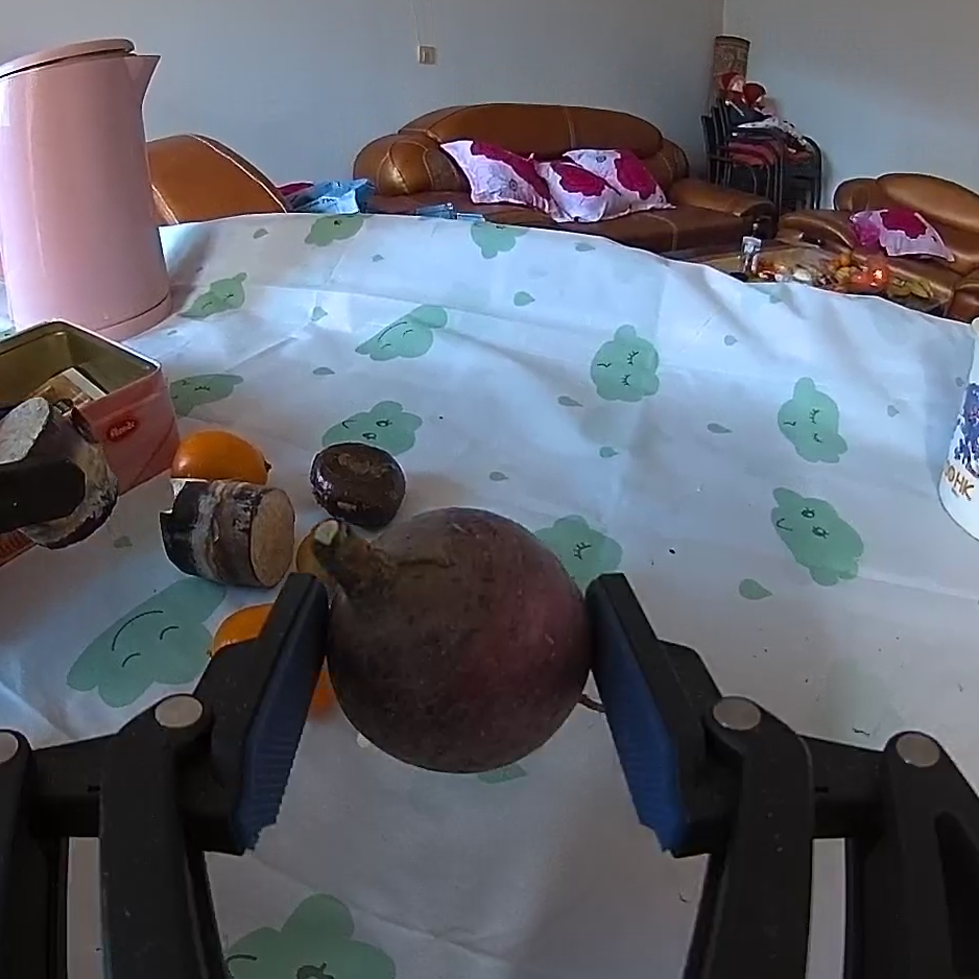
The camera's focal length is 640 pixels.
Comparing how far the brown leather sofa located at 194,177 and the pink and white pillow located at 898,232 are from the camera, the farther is the pink and white pillow.
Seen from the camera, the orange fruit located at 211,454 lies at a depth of 24.9 cm.
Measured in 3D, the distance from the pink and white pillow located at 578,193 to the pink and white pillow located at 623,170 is 47.9 cm.
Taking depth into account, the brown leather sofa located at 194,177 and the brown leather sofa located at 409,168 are 130.2 cm apart.
